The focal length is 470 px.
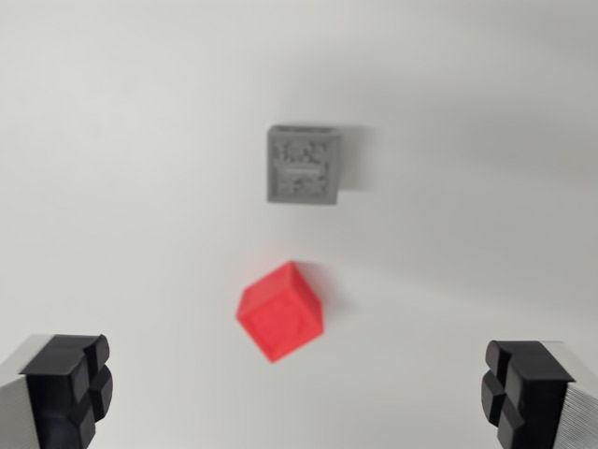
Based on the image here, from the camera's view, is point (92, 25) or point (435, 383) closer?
point (92, 25)

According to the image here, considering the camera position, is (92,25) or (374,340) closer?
(92,25)

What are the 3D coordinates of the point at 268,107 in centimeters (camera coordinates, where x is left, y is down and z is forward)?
(3.1, -9.9, 39.5)

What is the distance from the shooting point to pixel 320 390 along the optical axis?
1.552 feet

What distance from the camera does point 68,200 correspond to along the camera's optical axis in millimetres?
420

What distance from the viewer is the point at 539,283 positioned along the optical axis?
438 millimetres

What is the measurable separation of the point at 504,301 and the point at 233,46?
33.0 cm

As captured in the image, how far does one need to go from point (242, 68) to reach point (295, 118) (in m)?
0.06

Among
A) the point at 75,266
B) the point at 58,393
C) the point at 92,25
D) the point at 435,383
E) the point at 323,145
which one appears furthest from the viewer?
the point at 435,383

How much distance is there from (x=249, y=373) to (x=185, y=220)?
16.5 centimetres

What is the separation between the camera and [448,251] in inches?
16.90

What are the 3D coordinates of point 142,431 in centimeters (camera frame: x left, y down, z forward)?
(16.8, 21.1, 48.9)

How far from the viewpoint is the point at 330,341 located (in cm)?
45.7

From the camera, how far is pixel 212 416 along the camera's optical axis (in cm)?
48.3

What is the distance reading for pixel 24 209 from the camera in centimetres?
42.2

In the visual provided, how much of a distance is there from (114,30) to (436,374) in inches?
16.57

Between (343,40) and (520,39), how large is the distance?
0.462ft

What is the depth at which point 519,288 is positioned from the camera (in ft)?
1.44

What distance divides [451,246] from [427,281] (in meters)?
0.04

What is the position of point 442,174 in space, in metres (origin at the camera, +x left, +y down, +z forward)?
(-0.118, -0.044, 0.409)

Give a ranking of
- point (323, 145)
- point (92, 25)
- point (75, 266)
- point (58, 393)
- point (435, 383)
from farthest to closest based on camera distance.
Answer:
1. point (435, 383)
2. point (75, 266)
3. point (92, 25)
4. point (323, 145)
5. point (58, 393)

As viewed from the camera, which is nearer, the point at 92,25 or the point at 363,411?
the point at 92,25

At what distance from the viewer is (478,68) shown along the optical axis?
0.39 m
